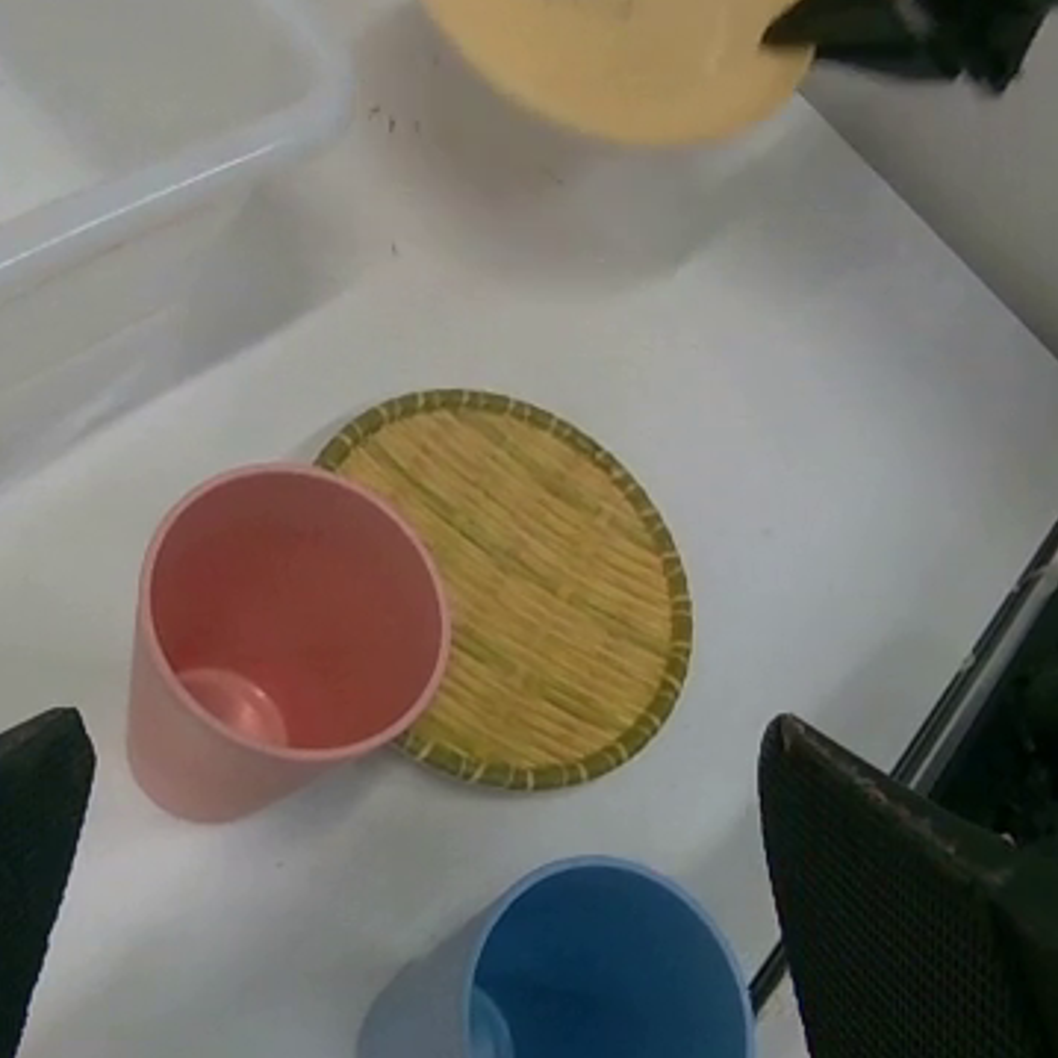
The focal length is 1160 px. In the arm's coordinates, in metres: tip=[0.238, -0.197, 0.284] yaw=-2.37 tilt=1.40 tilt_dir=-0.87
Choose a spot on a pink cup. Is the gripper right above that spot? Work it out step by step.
Pink cup: pixel (296, 614)
Spot straight below the gripper: (131, 1030)
Error right in the picture ≈ 0.027 m
Error up in the picture ≈ 0.123 m
Picture right, in the arm's axes = (cos(yaw), sin(yaw)) = (cos(-2.37), sin(-2.37)) = (-0.717, -0.697)
Picture up, in the arm's axes = (-sin(yaw), cos(yaw)) = (0.697, -0.717)
Move = error right * picture right + error up * picture up = 0.027 * (-0.717, -0.697) + 0.123 * (0.697, -0.717) = (0.066, -0.107) m
Goal = tip + move = (0.238, -0.197) + (0.066, -0.107) = (0.304, -0.304) m
Length of the move = sqrt(0.066^2 + (-0.107)^2) = 0.126 m
Lined up (within 0.02 m)? 0.126 >= 0.02, so no
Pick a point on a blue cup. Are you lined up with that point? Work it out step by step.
Blue cup: pixel (564, 1050)
Spot straight below the gripper: (131, 1030)
Error right in the picture ≈ 0.136 m
Error up in the picture ≈ -0.002 m
Picture right, in the arm's axes = (cos(yaw), sin(yaw)) = (cos(-2.37), sin(-2.37)) = (-0.717, -0.697)
Picture up, in the arm's axes = (-sin(yaw), cos(yaw)) = (0.697, -0.717)
Move = error right * picture right + error up * picture up = 0.136 * (-0.717, -0.697) + (-0.002) * (0.697, -0.717) = (-0.099, -0.093) m
Goal = tip + move = (0.238, -0.197) + (-0.099, -0.093) = (0.139, -0.290) m
Length of the move = sqrt((-0.099)^2 + (-0.093)^2) = 0.136 m
Lined up (within 0.02 m)? 0.136 >= 0.02, so no
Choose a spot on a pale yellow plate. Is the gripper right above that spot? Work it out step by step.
Pale yellow plate: pixel (611, 4)
Spot straight below the gripper: (131, 1030)
Error right in the picture ≈ 0.122 m
Error up in the picture ≈ 0.403 m
Picture right, in the arm's axes = (cos(yaw), sin(yaw)) = (cos(-2.37), sin(-2.37)) = (-0.717, -0.697)
Picture up, in the arm's axes = (-sin(yaw), cos(yaw)) = (0.697, -0.717)
Move = error right * picture right + error up * picture up = 0.122 * (-0.717, -0.697) + 0.403 * (0.697, -0.717) = (0.193, -0.374) m
Goal = tip + move = (0.238, -0.197) + (0.193, -0.374) = (0.431, -0.571) m
Length of the move = sqrt(0.193^2 + (-0.374)^2) = 0.421 m
Lined up (within 0.02 m)? 0.421 >= 0.02, so no
